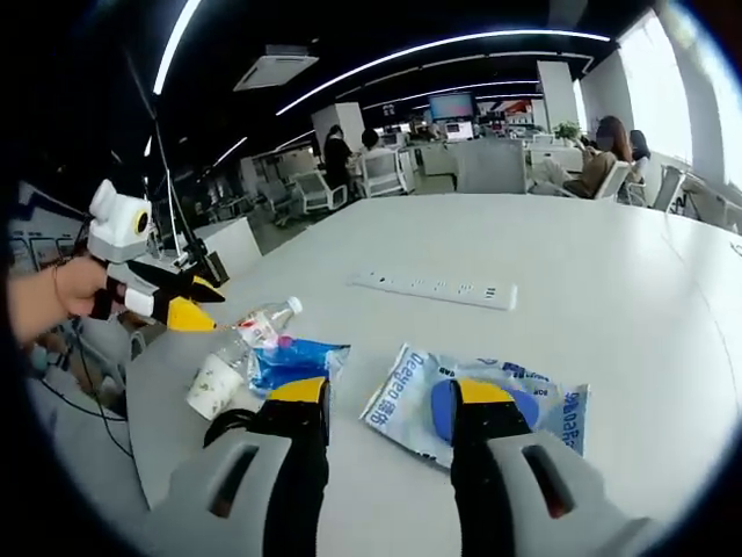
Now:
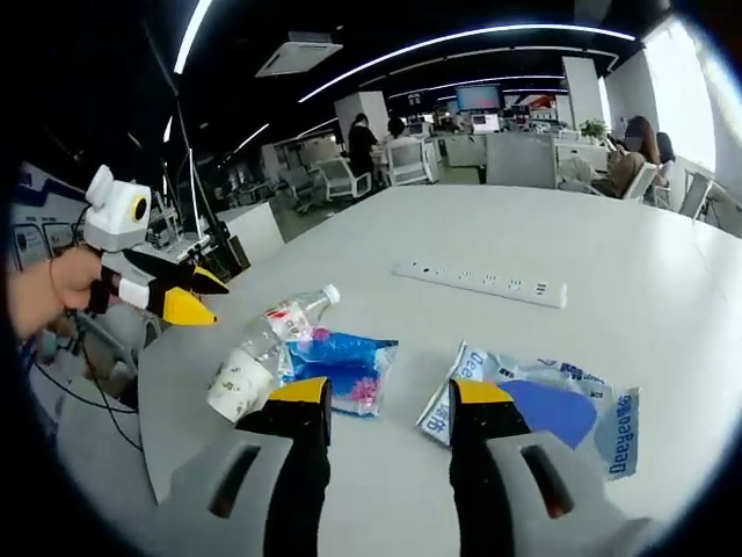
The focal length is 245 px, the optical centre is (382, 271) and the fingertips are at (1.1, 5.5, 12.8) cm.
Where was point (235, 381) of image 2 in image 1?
[210, 382]
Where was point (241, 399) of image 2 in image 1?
[216, 399]
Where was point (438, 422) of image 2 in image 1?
[381, 416]
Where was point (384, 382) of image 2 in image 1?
[336, 381]
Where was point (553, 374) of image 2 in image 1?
[495, 372]
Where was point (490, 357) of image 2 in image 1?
[431, 358]
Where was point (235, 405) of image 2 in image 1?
[211, 404]
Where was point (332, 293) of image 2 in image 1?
[295, 303]
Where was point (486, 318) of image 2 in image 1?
[432, 322]
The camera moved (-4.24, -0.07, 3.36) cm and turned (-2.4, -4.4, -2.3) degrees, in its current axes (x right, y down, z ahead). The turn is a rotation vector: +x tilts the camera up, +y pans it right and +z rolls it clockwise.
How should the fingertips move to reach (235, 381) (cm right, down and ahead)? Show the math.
Match in image 1: (210, 382)
Lens distortion: too large to triangulate
Depth ≈ 22.7 cm
Right of the camera ≈ -17.2 cm
Down from the camera ≈ 12.9 cm
Offset = (right, down, depth) - fingertips = (-17.2, 12.9, 22.7) - (1.1, 5.5, 12.8) = (-18.3, 7.4, 9.9) cm
Would the fingertips close on that exact spot? no
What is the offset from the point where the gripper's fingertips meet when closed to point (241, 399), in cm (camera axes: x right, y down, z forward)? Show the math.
Match in image 1: (216, 399)
Lens distortion: too large to triangulate
Depth ≈ 22.1 cm
Right of the camera ≈ -16.5 cm
Down from the camera ≈ 15.0 cm
Offset = (right, down, depth) - fingertips = (-16.5, 15.0, 22.1) - (1.1, 5.5, 12.8) = (-17.6, 9.5, 9.3) cm
Would the fingertips close on that exact spot? no
